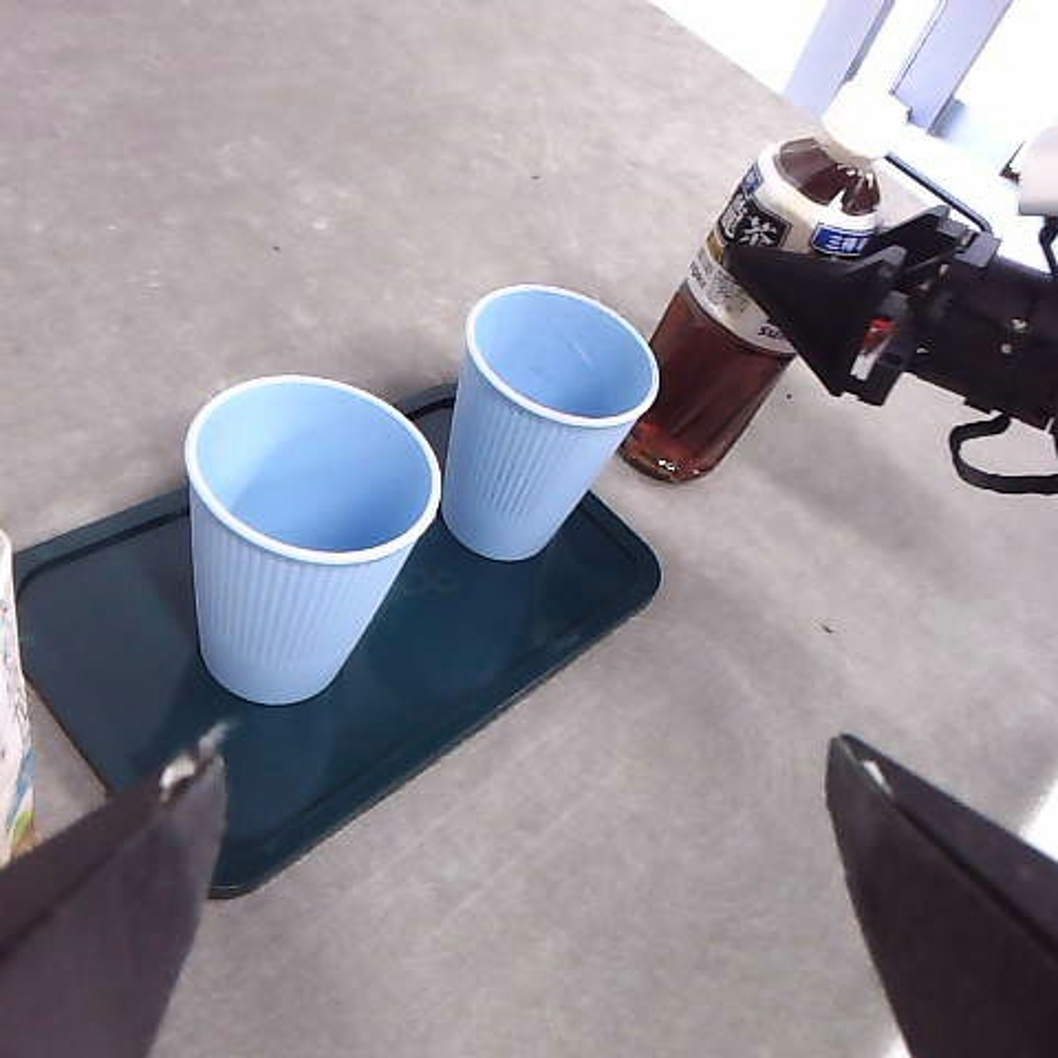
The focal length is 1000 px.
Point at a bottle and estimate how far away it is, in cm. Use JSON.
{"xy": [807, 197], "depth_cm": 41.5}
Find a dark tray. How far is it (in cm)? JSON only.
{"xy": [470, 629], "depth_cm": 44.3}
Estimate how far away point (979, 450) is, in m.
0.672
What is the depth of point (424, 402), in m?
0.530
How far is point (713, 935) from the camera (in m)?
0.390
